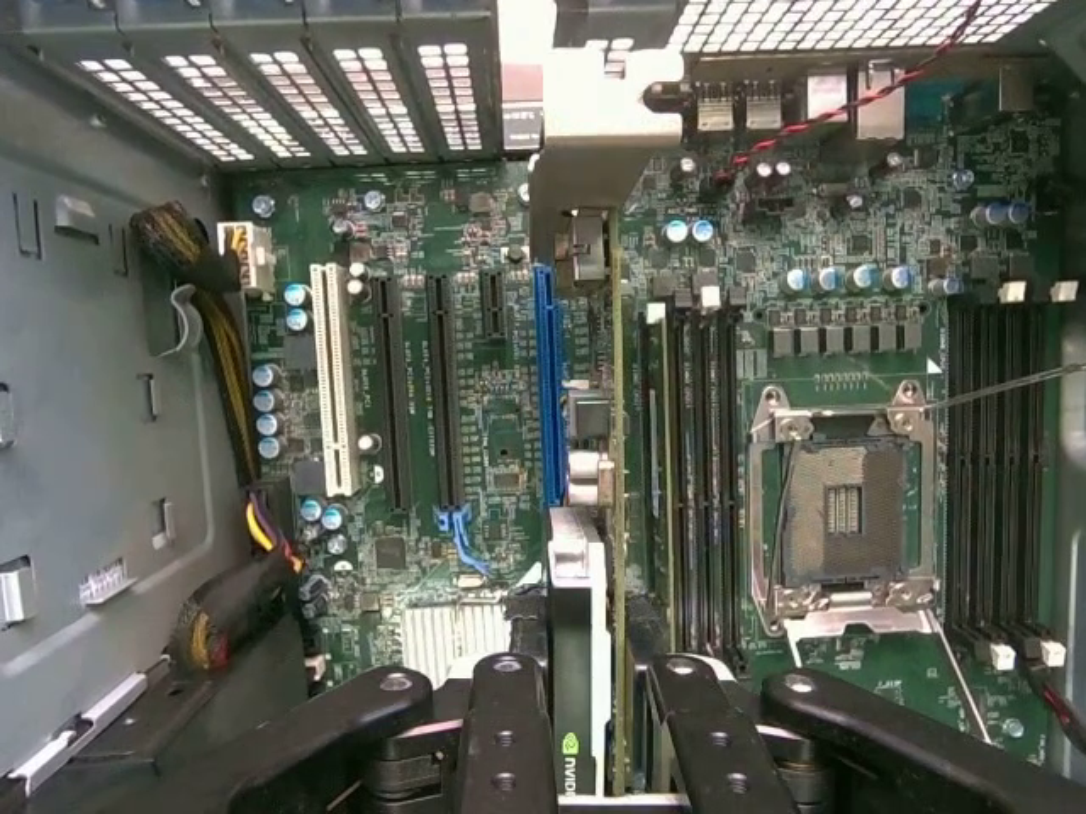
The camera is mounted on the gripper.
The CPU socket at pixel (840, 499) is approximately 3.1 inches in width.
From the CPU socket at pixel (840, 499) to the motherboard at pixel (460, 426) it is 6.1 inches.
